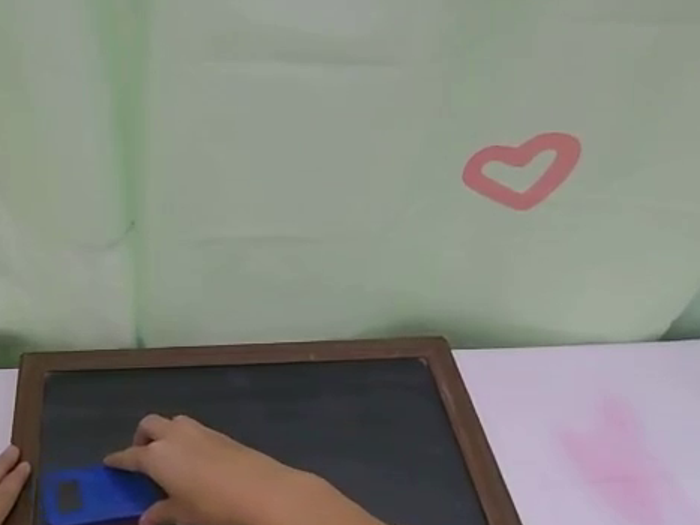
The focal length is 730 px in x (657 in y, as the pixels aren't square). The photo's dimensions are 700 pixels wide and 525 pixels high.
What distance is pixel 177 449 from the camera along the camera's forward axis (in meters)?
0.49

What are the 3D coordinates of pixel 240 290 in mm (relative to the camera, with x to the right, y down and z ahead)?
(-92, 26, 635)

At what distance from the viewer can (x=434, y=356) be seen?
0.72 metres

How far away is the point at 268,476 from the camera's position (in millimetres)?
463

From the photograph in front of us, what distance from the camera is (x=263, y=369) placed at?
68.9 cm

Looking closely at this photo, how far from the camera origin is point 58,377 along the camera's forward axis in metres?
0.63

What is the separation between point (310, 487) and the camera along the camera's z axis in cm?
46.1

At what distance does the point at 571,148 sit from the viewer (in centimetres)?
62.8

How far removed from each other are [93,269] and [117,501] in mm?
213

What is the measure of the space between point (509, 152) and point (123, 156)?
0.29 meters

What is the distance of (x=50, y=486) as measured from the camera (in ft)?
1.71

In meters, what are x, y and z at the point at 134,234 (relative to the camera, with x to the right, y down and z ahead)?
(-0.168, -0.026, 0.567)

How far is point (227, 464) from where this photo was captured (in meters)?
0.47

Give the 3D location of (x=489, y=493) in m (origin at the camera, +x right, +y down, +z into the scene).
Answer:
(0.105, 0.200, 0.613)
